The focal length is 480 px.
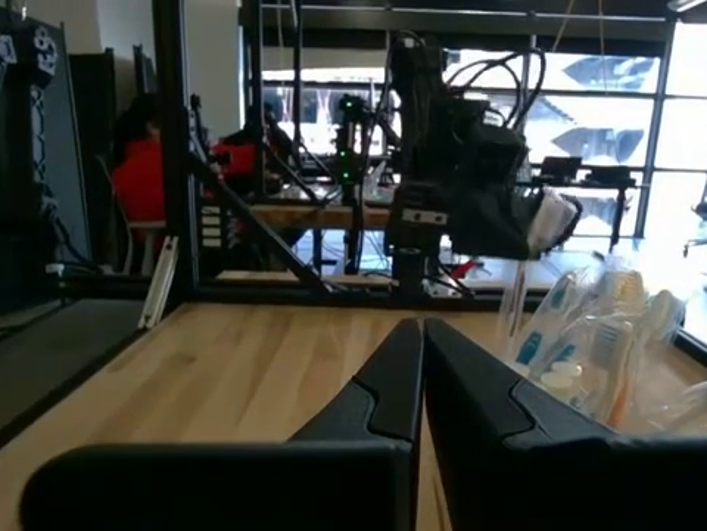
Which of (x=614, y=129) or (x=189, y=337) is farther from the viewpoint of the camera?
(x=614, y=129)

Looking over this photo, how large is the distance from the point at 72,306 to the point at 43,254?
0.313 feet

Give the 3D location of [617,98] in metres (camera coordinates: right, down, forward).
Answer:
(2.286, -1.445, 3.949)

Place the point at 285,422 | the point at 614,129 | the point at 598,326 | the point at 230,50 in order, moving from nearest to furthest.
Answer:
the point at 598,326
the point at 285,422
the point at 230,50
the point at 614,129

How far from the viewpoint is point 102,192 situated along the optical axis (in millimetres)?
3442

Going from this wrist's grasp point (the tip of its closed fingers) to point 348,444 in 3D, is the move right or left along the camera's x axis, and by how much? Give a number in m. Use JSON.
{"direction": "left", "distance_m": 0.018}

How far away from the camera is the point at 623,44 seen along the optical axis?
12.429 feet

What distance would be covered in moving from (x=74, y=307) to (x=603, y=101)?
439.2 centimetres

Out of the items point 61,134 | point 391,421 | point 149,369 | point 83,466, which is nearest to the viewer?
point 83,466

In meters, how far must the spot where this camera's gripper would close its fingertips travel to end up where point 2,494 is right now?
0.401

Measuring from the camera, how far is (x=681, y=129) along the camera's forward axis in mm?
3897

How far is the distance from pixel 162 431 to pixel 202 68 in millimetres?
3598

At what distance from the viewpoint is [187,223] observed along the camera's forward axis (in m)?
0.735

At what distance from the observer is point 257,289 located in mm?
775

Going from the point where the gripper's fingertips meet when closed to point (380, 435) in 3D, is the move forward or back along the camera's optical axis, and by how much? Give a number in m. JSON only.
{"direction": "back", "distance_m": 0.050}

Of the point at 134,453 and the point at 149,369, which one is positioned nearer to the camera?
the point at 134,453

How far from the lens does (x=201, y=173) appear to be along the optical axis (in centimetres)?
72.1

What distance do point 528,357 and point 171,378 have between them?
37.7cm

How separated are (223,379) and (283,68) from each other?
3.398 m

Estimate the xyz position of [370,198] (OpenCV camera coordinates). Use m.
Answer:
(0.068, -0.257, 1.833)

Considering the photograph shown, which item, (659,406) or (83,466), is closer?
(83,466)

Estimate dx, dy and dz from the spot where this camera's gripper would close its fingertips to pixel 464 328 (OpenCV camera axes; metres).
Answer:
(0.142, 0.072, 0.568)

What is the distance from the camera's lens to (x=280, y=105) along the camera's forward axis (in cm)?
347.7

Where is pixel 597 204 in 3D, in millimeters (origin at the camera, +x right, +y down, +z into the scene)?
(2057, -516, 3886)

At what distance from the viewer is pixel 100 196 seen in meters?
3.443

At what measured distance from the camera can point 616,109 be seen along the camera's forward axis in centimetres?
397.4

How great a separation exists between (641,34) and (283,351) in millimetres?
4477
